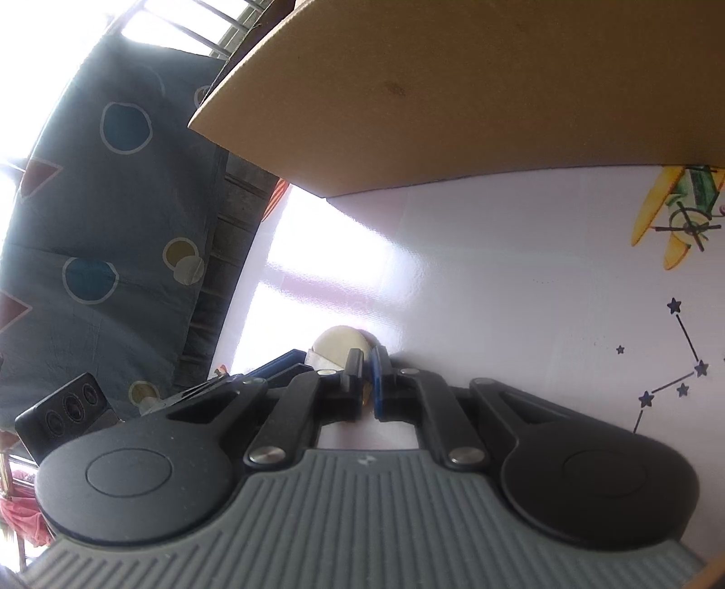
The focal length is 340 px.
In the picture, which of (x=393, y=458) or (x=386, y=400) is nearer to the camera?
(x=393, y=458)

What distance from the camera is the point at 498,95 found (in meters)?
0.113

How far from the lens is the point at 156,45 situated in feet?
2.946

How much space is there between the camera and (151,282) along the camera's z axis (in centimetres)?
117.4

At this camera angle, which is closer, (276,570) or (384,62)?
(276,570)

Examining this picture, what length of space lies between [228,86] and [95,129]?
126.9 cm

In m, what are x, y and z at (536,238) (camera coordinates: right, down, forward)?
(0.082, -0.023, 0.147)

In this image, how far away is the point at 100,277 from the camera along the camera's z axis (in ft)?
3.341

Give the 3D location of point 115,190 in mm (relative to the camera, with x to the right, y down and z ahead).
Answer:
(-939, -365, 983)

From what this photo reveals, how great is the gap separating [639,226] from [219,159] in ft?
4.686

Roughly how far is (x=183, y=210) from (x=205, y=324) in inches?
21.30

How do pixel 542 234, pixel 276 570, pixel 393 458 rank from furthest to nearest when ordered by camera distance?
pixel 542 234 > pixel 393 458 > pixel 276 570

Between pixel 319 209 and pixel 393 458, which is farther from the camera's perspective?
pixel 319 209

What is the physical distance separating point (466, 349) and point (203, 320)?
1.503m

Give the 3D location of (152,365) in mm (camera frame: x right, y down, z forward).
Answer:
(-937, 343, 1249)

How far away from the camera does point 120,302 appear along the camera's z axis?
1.098 meters

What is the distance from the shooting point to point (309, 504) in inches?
1.96

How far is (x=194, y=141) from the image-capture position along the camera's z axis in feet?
3.729

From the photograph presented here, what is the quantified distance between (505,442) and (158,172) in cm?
139.4

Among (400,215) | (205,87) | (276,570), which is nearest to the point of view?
(276,570)

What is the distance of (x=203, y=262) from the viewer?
1.315 meters

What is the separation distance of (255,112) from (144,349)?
4.632 ft

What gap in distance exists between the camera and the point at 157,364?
1.267 metres
